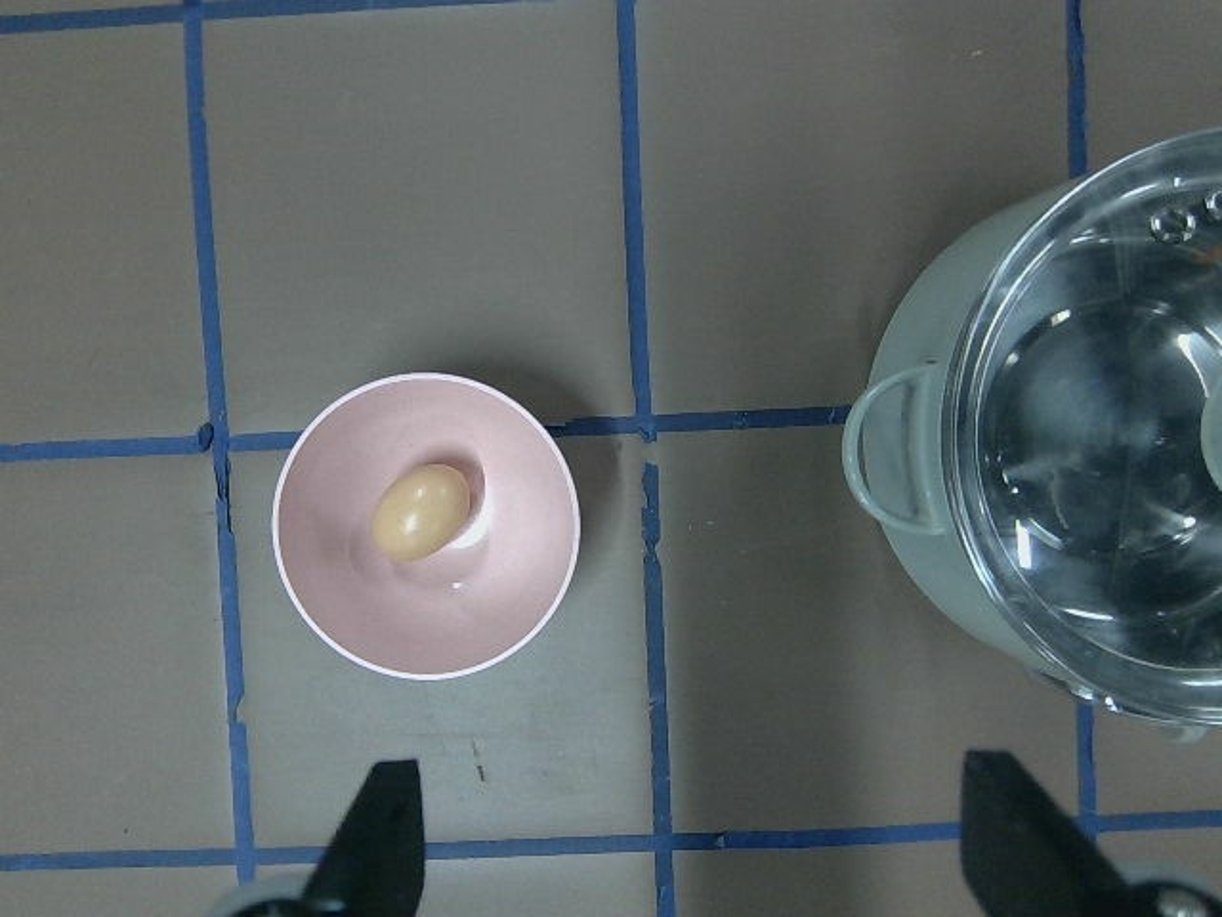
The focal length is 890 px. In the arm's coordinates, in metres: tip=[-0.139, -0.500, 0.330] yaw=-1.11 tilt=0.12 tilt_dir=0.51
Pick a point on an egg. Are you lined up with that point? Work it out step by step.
Egg: pixel (422, 511)
Where the gripper would land: (648, 565)
Gap right in the picture ≈ -0.116 m
Gap up in the picture ≈ 0.036 m
Picture right, in the arm's axes = (cos(yaw), sin(yaw)) = (cos(-1.11), sin(-1.11)) = (0.445, -0.896)
Picture up, in the arm's axes = (-sin(yaw), cos(yaw)) = (0.896, 0.445)
Move = gap right * picture right + gap up * picture up = -0.116 * (0.445, -0.896) + 0.036 * (0.896, 0.445) = (-0.019, 0.120) m
Goal = tip + move = (-0.139, -0.500) + (-0.019, 0.120) = (-0.158, -0.380) m
Length of the move = sqrt((-0.019)^2 + 0.120^2) = 0.121 m
Lined up (within 0.02 m)? 0.121 >= 0.02, so no
